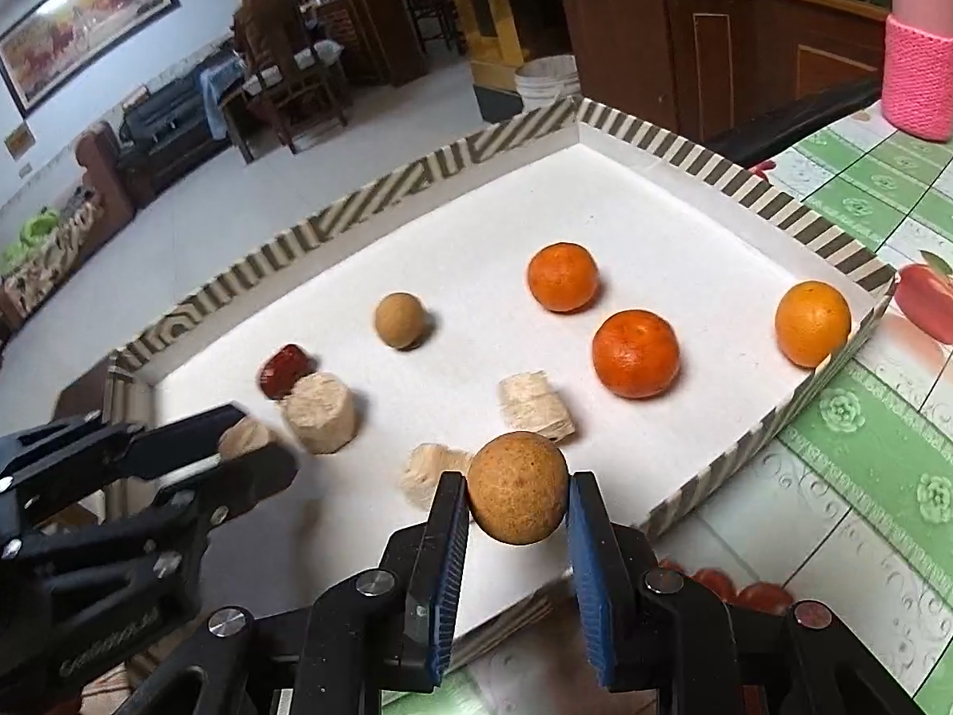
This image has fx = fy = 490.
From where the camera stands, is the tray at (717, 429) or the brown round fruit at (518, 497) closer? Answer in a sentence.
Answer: Of the brown round fruit at (518, 497) and the tray at (717, 429), the one nearer the lens is the brown round fruit.
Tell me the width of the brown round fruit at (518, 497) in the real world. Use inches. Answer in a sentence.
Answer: For the brown round fruit at (518, 497), the width is 0.9 inches.
